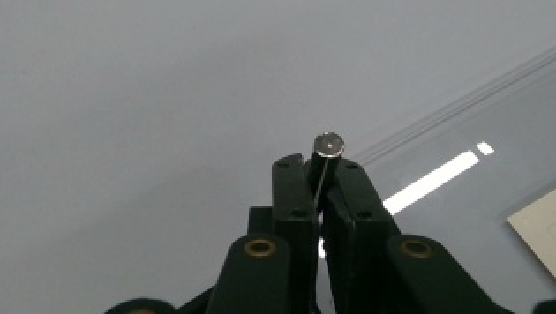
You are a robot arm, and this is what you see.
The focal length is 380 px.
Operator: What's the camera's distance to the small metal stud at (329, 145), in millimetres? Leave out the unit.
Robot: 89
Operator: Give the depth of the spot at (39, 154) relative to the camera. Give it in millimetres. Leave out the unit.
Robot: 153
Operator: The spot at (466, 237) and the small metal stud at (329, 145): distance, in millimetres? Leave out the unit.
Robot: 84
Operator: In this picture, how far from the camera is the spot at (172, 272), in millimetres? Leave out the unit.
Robot: 133
Operator: From the camera, how far is the spot at (110, 101), in millimetres? Leave out the unit.
Robot: 166
